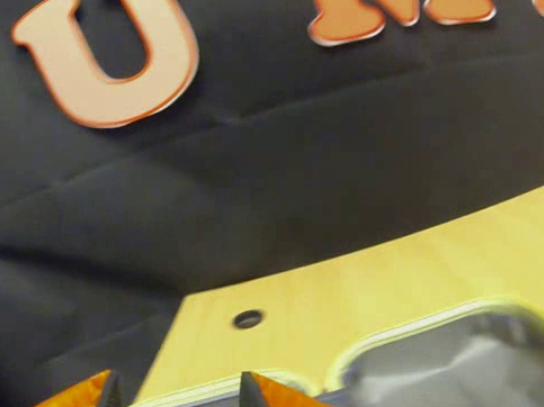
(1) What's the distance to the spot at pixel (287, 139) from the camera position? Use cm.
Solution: 59.8 cm.
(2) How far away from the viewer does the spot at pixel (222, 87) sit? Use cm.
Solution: 55.4 cm.
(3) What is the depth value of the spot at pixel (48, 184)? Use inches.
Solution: 22.9 in.
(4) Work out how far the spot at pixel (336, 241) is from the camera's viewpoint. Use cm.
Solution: 67.9 cm.
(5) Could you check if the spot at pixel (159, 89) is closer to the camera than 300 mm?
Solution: No.
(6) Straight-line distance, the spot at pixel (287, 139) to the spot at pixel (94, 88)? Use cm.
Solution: 34.2 cm.
